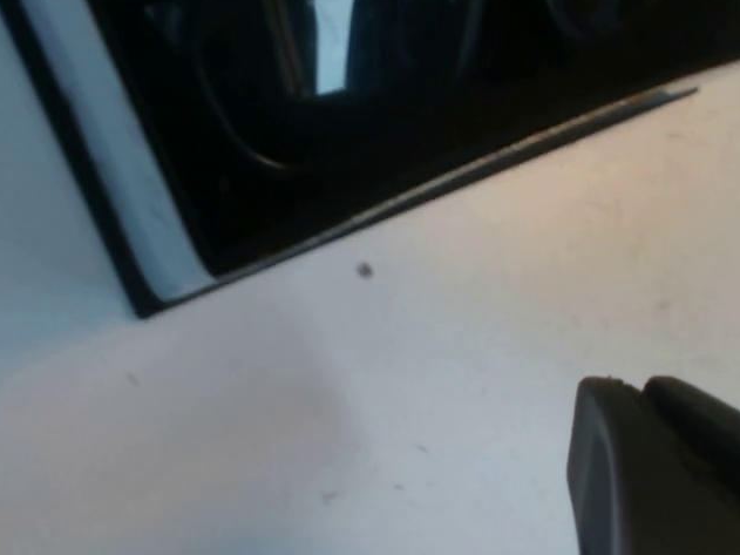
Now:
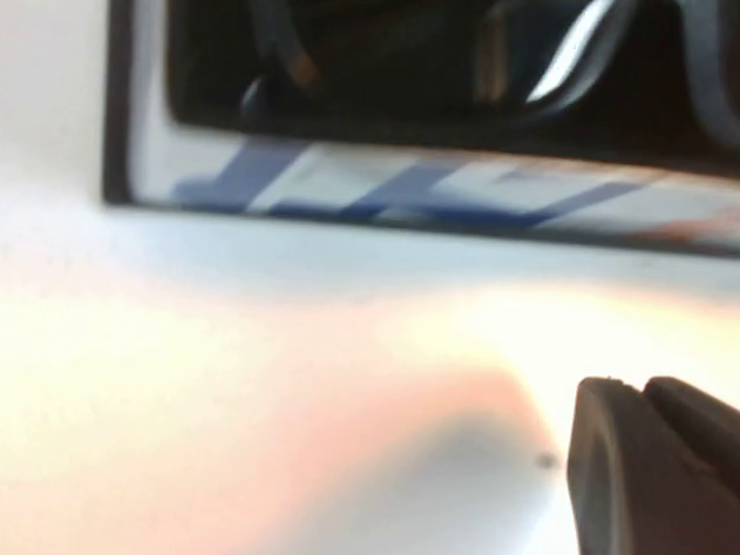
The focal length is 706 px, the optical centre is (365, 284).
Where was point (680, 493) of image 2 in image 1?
on the gripper
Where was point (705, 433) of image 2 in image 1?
on the gripper
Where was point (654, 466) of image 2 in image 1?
on the gripper
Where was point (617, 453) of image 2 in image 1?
on the gripper
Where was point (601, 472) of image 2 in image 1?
on the gripper
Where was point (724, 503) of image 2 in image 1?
on the gripper
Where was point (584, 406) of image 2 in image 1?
on the gripper
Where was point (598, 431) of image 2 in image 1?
on the gripper
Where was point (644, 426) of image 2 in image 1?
on the gripper
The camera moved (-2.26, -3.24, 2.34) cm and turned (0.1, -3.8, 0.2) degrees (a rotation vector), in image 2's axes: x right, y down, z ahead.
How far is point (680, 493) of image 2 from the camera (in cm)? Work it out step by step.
Match in image 1: it moves with the camera, so can't triangulate
Depth by eye ≈ 7.5 cm
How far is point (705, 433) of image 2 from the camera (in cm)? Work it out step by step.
Match in image 1: it moves with the camera, so can't triangulate
Depth by eye ≈ 9.0 cm
